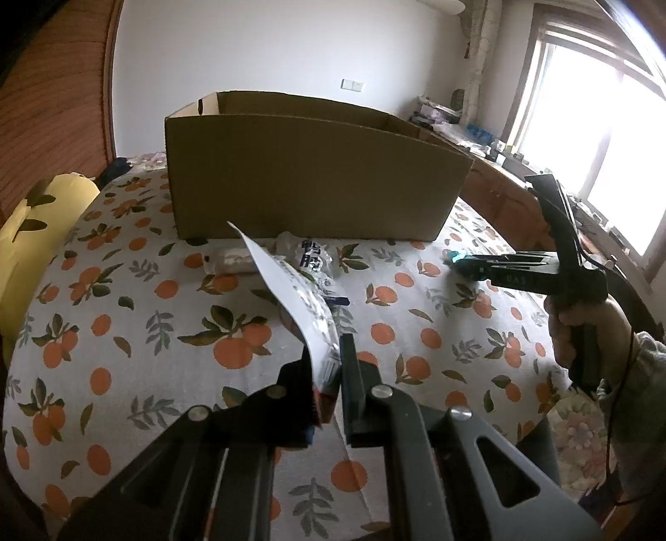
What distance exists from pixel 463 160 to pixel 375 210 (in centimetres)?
11.5

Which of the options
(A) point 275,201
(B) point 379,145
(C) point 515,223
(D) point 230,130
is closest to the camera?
(D) point 230,130

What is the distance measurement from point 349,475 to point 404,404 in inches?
3.35

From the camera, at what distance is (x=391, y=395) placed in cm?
7.5

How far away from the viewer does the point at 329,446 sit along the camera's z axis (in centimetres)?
12.5

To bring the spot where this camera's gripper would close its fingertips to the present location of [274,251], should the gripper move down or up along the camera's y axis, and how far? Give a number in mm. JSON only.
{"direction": "up", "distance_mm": 58}

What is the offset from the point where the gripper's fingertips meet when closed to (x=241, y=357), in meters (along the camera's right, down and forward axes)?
(-0.059, 0.019, 0.025)

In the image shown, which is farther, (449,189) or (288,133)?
(449,189)

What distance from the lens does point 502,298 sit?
265 millimetres

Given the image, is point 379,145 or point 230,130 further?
point 379,145

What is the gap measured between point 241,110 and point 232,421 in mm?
418

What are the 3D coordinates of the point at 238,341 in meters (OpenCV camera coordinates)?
(-0.064, 0.044, 0.164)

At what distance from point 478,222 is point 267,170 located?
15.73 inches

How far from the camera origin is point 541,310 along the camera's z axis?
0.27 m

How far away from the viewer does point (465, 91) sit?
4.889 feet

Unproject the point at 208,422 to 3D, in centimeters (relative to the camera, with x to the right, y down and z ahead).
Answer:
(-3.7, 4.4, 6.2)

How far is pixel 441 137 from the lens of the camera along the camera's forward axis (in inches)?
63.57

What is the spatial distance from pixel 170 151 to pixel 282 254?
0.13 metres

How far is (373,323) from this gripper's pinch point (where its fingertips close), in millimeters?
78

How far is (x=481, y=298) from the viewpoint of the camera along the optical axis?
256mm

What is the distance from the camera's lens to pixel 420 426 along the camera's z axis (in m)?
0.06

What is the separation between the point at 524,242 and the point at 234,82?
2.18 m

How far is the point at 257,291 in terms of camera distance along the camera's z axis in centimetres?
19.9

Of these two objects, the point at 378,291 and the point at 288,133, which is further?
the point at 378,291

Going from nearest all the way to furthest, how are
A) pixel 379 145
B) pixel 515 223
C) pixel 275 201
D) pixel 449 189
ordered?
pixel 379 145, pixel 275 201, pixel 449 189, pixel 515 223

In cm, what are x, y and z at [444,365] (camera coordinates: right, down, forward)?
(9.1, 7.2, 18.2)

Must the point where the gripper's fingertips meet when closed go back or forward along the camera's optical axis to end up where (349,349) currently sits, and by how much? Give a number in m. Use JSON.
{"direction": "back", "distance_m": 0.026}
